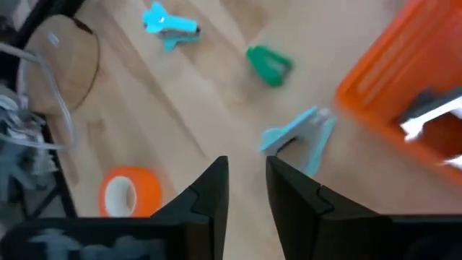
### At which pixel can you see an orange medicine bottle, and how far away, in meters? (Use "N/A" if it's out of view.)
N/A

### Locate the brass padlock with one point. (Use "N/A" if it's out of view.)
N/A

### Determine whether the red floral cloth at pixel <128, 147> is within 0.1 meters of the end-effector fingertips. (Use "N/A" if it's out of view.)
N/A

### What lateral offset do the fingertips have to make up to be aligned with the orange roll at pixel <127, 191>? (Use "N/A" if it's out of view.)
0.116 meters to the left

